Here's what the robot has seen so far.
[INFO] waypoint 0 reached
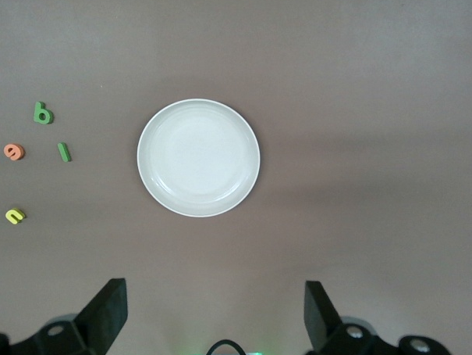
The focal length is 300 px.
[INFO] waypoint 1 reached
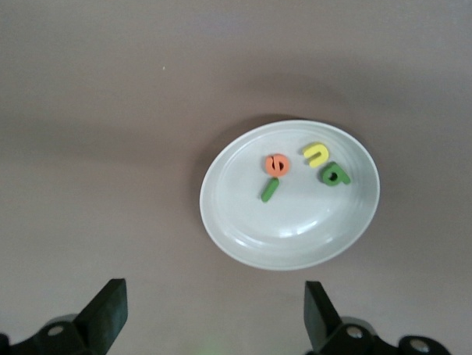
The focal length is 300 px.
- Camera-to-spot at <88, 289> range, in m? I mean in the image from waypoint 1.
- About 0.440 m.
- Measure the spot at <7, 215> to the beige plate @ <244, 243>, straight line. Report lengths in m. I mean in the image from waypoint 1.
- Around 0.297 m.
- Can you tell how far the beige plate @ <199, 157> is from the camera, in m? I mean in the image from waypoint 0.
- It's 0.510 m away.
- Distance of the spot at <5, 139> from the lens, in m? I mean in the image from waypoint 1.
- The depth is 0.322 m.
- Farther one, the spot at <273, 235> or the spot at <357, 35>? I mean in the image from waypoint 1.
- Farther: the spot at <273, 235>
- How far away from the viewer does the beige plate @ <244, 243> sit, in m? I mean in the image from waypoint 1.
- It's 0.382 m away.
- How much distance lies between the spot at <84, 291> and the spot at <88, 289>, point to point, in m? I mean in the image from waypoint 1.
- 0.008 m
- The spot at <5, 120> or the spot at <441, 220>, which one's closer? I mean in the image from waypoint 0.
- That's the spot at <5, 120>.
